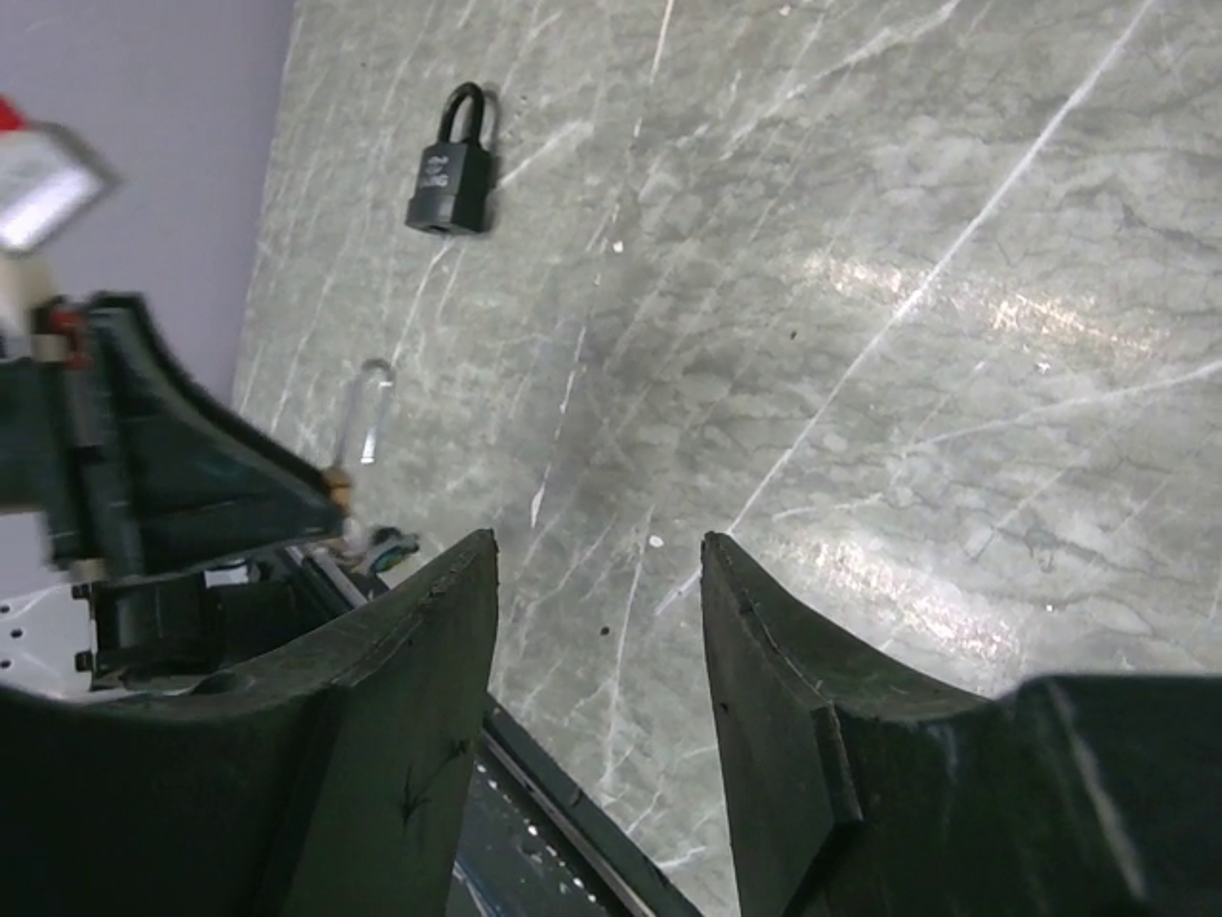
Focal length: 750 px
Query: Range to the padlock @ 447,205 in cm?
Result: 43.2 cm
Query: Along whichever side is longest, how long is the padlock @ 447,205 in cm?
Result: 9.2 cm
